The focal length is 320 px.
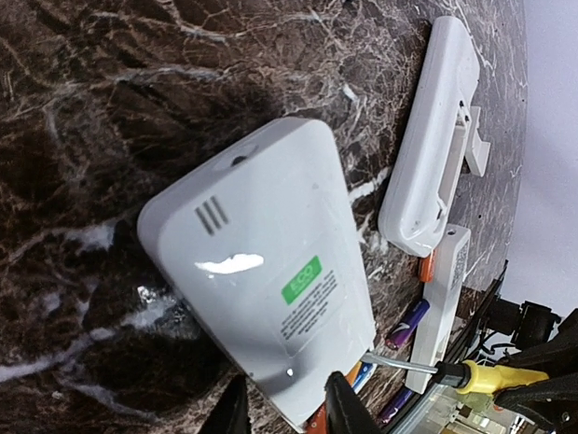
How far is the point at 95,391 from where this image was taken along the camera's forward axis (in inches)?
2.62

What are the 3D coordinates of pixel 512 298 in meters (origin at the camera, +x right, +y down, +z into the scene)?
(0.569, 0.205, 0.660)

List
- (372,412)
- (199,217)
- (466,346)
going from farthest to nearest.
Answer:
(466,346)
(372,412)
(199,217)

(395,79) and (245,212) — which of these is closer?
(245,212)

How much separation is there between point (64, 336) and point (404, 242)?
0.415 ft

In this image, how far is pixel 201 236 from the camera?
2.47 inches

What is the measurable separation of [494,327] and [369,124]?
0.550 metres

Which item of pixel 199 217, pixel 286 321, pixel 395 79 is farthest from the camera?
pixel 395 79

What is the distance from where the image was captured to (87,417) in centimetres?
6.5

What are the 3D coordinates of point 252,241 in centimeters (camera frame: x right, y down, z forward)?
(-0.8, 0.5, 7.1)

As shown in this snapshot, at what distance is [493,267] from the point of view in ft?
1.530

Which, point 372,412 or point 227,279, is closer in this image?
point 227,279

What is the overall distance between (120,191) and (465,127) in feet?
0.535

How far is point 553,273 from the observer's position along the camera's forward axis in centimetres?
57.3

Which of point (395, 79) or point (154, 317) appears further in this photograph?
point (395, 79)

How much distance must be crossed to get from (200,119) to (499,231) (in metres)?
0.500

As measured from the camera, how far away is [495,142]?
299 mm

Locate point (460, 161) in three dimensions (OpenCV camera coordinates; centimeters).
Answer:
(9.0, -2.9, 15.0)

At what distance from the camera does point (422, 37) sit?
0.143 metres

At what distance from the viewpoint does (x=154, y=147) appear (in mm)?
68

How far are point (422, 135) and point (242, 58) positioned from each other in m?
0.089

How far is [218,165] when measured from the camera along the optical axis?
6.8 centimetres

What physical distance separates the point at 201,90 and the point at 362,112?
0.068 m
